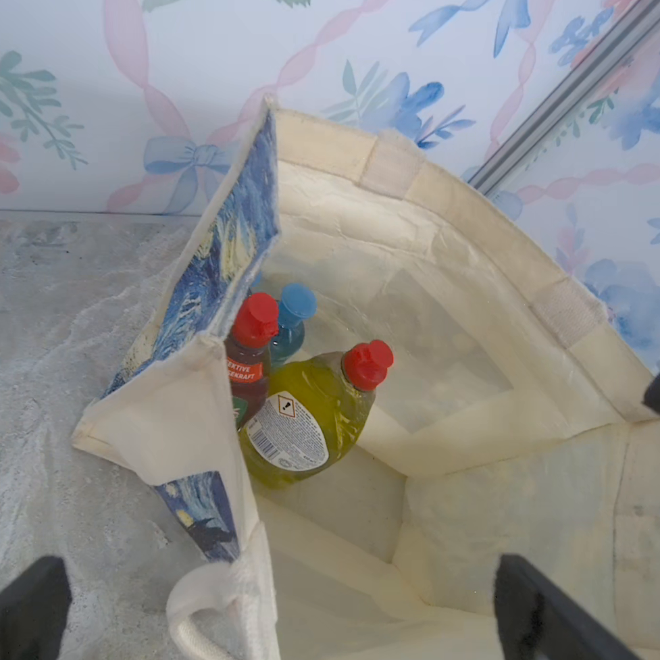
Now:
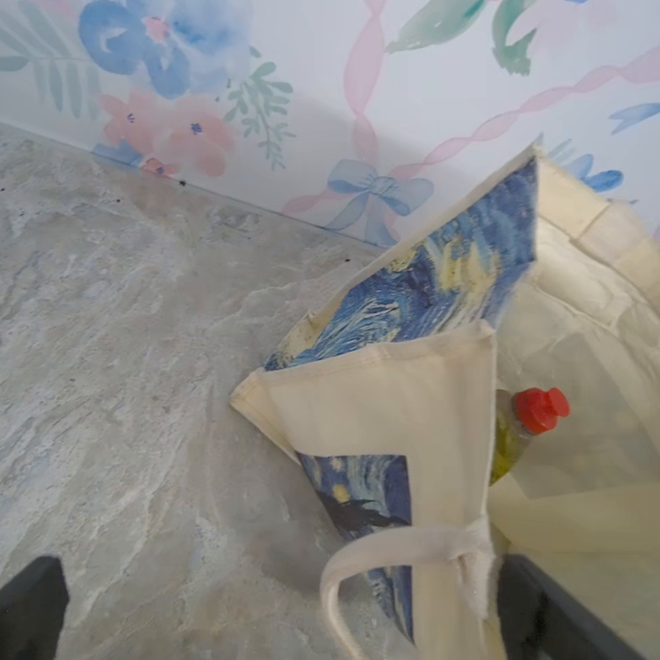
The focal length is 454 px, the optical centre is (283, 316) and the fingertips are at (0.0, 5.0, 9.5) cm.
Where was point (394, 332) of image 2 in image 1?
[189, 335]
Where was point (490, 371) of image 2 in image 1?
[229, 383]
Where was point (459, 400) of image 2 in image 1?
[220, 414]
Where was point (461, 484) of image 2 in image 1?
[238, 504]
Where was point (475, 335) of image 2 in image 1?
[203, 348]
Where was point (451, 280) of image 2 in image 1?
[228, 265]
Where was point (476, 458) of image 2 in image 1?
[239, 475]
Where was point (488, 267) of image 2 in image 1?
[248, 247]
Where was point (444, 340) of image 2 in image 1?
[185, 356]
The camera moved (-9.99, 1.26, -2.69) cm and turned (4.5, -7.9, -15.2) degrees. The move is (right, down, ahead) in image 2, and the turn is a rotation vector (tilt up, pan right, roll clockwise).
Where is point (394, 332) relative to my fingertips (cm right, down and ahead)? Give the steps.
In image 1: (189, 335)
Lens distortion: small
Without the rotation = (189, 335) rotated by (-4.5, 7.9, 15.2) degrees = (246, 353)
Parallax in x = 246 - 394 = -148 px
Pixels from centre = 246 - 283 = -37 px
Depth = (focal length * move right - pixels from centre * move ahead) / parallax = (454 * (-9.99) - (-37) * (-2.69)) / (-148) = (-4535.46 - 99.53) / (-148) = -4634.99 / (-148) = 31.3 cm
Right of the camera = (x - centre x) * depth / focal length = (394 - 283) * 31.3 / 454 = 7.7 cm
Down from the camera = (y - centre y) * depth / focal length = (332 - 316) * 31.3 / 454 = 1.1 cm
From the fingertips = (right, down, depth) - fingertips = (7.7, 1.1, 31.3) - (0.0, 5.0, 9.5) = (7.7, -3.9, 21.8) cm
Would the fingertips close on that exact spot? no
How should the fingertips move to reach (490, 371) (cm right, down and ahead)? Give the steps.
In image 1: (229, 383)
Lens distortion: small
Without the rotation = (229, 383) rotated by (-4.5, 7.9, 15.2) degrees = (270, 410)
Parallax in x = 270 - 490 = -220 px
Pixels from centre = 270 - 283 = -13 px
Depth = (focal length * move right - pixels from centre * move ahead) / parallax = (454 * (-9.99) - (-13) * (-2.69)) / (-220) = (-4535.46 - 34.97) / (-220) = -4570.43 / (-220) = 20.8 cm
Right of the camera = (x - centre x) * depth / focal length = (490 - 283) * 20.8 / 454 = 9.5 cm
Down from the camera = (y - centre y) * depth / focal length = (371 - 316) * 20.8 / 454 = 2.5 cm
From the fingertips = (right, down, depth) - fingertips = (9.5, 2.5, 20.8) - (0.0, 5.0, 9.5) = (9.5, -2.5, 11.3) cm
Would the fingertips close on that exact spot? no
